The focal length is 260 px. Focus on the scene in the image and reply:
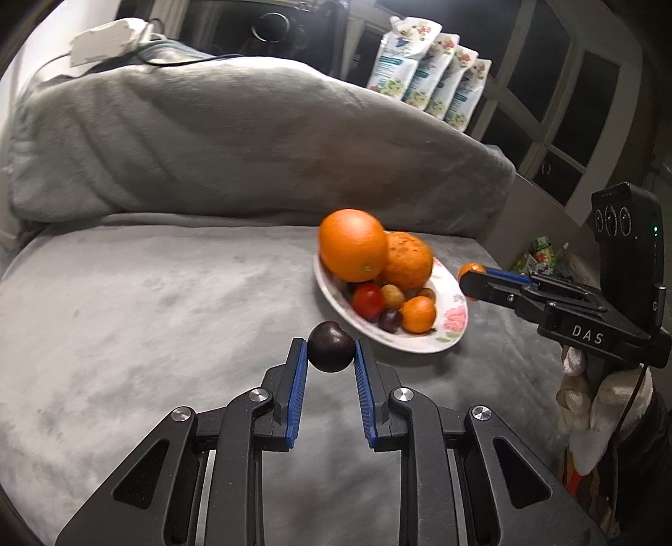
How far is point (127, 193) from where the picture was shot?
0.731ft

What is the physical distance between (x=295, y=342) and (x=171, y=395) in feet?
0.379

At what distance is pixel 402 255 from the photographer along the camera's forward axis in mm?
256

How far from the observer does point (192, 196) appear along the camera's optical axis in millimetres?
260

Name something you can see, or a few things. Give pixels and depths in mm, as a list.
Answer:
- bulky backrest (252, 139): 231 mm
- flowered plate (454, 321): 251 mm
- small tangerine (418, 314): 234 mm
- grey blanket (147, 303): 188 mm
- dark plum (331, 345): 113 mm
- red tomato (368, 299): 233 mm

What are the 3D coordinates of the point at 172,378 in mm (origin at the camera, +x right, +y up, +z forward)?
(-117, -73, 154)

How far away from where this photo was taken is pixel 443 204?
402mm

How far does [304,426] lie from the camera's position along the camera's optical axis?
0.160 metres

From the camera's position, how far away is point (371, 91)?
252 millimetres

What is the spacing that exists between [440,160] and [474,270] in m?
0.256

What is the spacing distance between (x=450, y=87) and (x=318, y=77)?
0.381 m

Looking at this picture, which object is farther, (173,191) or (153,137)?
(173,191)

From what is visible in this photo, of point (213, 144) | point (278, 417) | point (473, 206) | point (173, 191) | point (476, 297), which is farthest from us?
point (473, 206)

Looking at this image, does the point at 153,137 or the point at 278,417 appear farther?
the point at 153,137

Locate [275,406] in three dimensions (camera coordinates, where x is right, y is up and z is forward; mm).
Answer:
(-18, -41, 74)

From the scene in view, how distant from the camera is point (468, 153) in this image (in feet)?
1.110

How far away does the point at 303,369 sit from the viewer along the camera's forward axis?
10.2cm

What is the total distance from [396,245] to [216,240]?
0.199 meters
